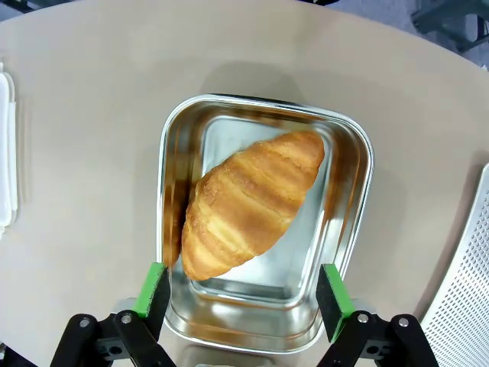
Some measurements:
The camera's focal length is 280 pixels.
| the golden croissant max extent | 4 in. |
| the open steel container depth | 6 in. |
